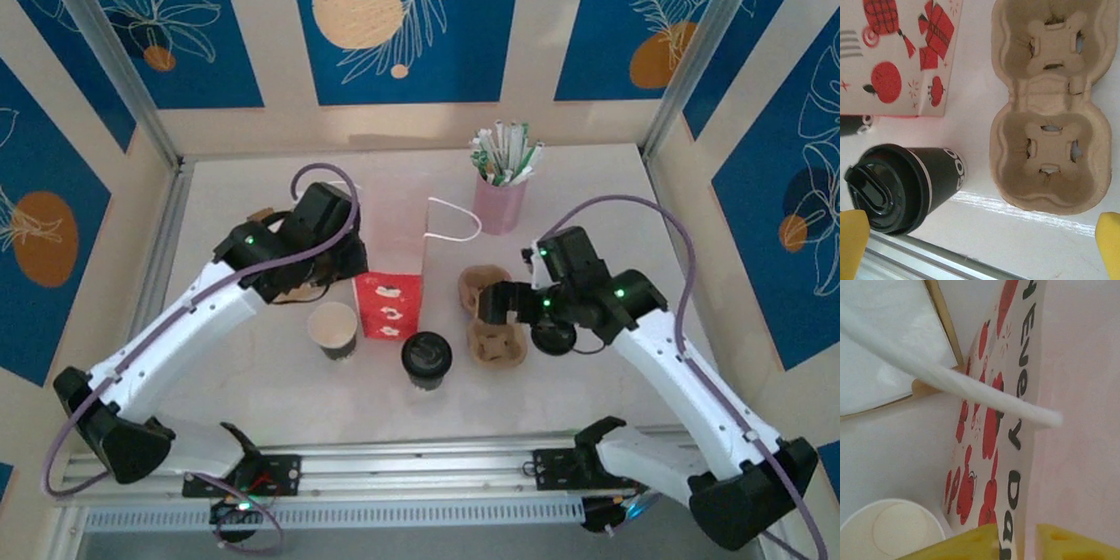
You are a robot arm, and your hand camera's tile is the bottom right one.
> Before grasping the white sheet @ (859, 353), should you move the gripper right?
nope
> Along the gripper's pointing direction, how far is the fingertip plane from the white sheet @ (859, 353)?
239 mm along the approach axis.
